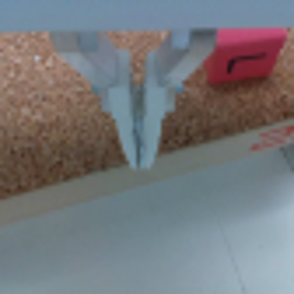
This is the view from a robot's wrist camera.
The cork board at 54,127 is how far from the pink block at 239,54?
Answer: 0.106 metres
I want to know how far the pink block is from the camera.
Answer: 0.190 metres
